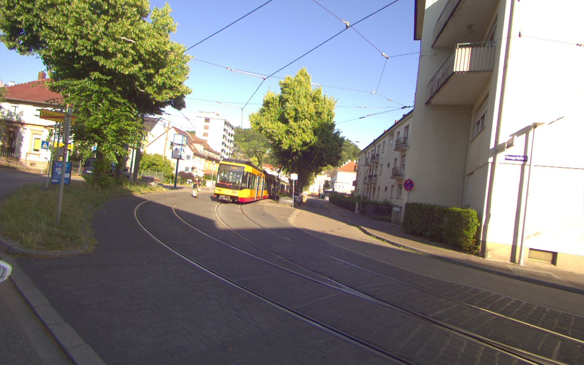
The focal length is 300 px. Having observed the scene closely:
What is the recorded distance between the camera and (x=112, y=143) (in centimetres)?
1591

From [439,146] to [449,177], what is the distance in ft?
5.56

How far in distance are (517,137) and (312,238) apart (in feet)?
24.4

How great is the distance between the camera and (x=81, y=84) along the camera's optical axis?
14.2m

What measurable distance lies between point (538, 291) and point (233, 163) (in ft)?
62.7

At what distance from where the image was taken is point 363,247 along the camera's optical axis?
1023 centimetres

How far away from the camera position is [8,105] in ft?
111

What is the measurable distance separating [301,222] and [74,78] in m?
13.6

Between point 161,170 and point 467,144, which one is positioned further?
point 161,170

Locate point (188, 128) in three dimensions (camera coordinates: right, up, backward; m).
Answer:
(-10.21, 5.84, -29.16)

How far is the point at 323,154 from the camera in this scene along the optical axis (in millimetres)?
29680

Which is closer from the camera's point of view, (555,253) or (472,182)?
(555,253)

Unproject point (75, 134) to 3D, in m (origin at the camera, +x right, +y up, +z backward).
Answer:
(-10.57, 2.63, -14.59)

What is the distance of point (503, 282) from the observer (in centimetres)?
750

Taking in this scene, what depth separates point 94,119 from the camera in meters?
14.9

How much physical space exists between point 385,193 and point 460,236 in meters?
27.1

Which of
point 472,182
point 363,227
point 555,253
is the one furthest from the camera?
point 363,227

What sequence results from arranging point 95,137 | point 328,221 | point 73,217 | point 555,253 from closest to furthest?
point 73,217 → point 555,253 → point 95,137 → point 328,221

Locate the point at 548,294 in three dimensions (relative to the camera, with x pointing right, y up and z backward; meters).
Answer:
(5.76, -2.27, -6.78)

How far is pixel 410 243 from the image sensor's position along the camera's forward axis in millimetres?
12567

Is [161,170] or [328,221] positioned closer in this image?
[328,221]

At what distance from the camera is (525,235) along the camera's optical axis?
999cm

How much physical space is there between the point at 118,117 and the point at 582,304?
1914 centimetres
